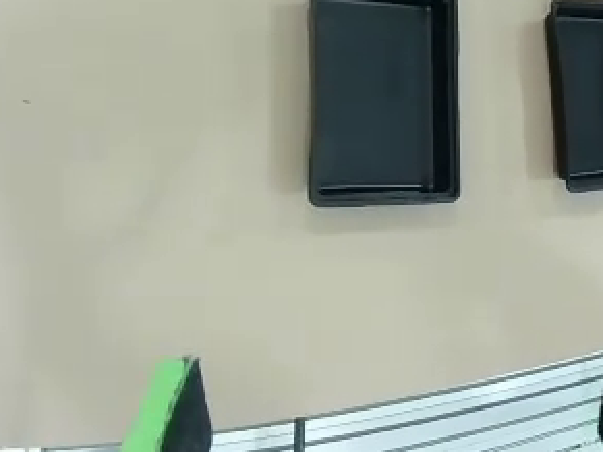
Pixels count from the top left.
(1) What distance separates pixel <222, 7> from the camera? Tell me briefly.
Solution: Pixel <222, 7> sits about 0.589 metres away.
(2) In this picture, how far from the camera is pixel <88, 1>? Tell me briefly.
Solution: Roughly 0.554 metres from the viewpoint.
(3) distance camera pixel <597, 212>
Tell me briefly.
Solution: It's roughly 0.724 metres from the lens.
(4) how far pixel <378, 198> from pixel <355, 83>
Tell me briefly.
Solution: approx 0.101 metres
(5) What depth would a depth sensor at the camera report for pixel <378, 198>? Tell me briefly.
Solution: The camera is 0.611 metres from pixel <378, 198>.
